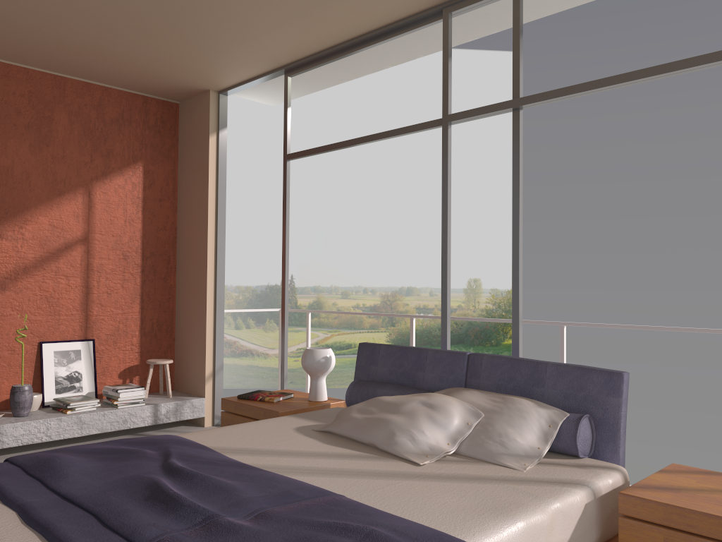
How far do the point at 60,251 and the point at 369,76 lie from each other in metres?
19.3

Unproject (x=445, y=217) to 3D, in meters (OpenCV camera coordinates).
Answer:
(0.54, -0.35, 4.02)

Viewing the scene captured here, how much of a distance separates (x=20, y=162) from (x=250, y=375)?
17.9 metres

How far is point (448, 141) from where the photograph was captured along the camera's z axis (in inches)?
158

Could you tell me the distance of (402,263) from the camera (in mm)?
23151

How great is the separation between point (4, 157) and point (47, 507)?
13.4 feet

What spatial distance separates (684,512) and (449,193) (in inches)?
93.5

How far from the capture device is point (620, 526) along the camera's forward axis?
228cm

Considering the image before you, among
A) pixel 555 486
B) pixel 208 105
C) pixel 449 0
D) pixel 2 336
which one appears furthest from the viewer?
pixel 208 105

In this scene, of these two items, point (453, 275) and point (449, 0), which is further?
point (453, 275)

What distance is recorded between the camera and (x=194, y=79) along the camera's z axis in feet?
18.4

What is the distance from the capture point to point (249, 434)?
3114mm

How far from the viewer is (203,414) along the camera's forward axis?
579 centimetres

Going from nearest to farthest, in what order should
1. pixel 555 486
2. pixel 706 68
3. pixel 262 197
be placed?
pixel 555 486 → pixel 706 68 → pixel 262 197

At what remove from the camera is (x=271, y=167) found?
897 inches

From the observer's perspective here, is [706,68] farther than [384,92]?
No

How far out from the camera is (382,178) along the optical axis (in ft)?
76.0

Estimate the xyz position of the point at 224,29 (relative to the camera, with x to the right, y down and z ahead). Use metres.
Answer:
(-0.99, -1.74, 4.52)

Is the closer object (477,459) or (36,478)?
(36,478)

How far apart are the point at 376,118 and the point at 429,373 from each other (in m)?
20.6

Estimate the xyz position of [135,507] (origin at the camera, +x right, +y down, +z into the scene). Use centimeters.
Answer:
(-71, 75, 198)

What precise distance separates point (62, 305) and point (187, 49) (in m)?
2.46

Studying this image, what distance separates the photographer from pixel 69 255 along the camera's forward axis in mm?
5525
